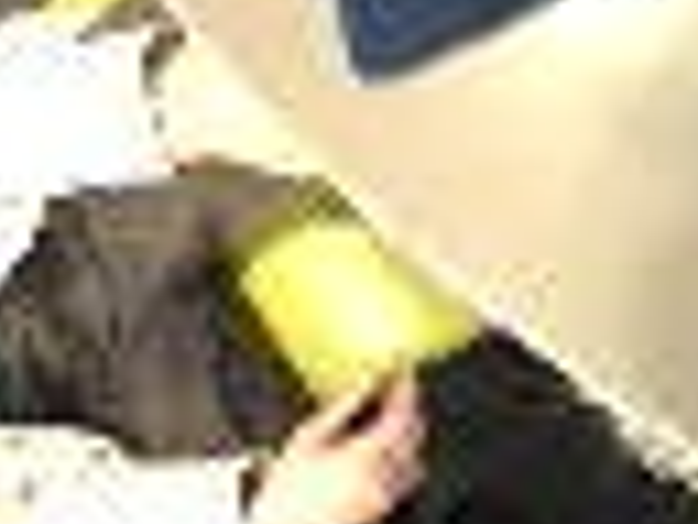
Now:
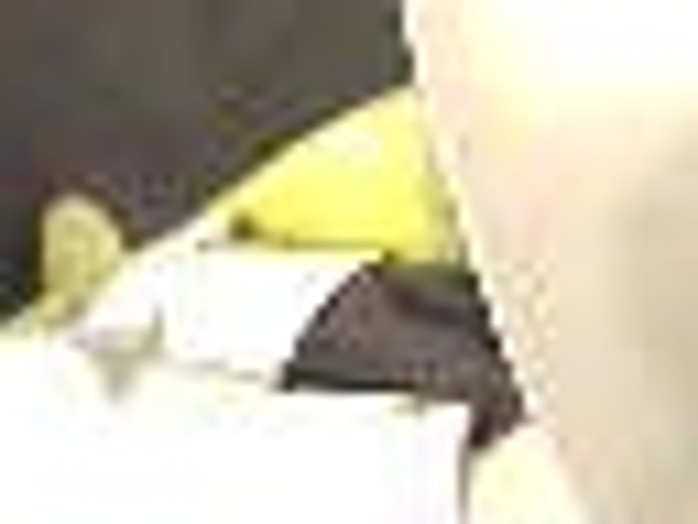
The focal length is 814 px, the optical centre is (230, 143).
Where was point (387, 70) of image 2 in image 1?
out of view
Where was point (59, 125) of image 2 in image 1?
out of view
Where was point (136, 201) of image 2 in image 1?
hidden
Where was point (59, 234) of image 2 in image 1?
out of view
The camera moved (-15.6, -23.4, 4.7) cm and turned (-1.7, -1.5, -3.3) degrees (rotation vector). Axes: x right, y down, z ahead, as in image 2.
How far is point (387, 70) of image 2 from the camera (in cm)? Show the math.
Match in image 1: out of view, so can't triangulate
Estimated depth ≈ 124.7 cm
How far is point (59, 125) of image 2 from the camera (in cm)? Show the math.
Match in image 1: out of view, so can't triangulate
Estimated depth ≈ 195.7 cm
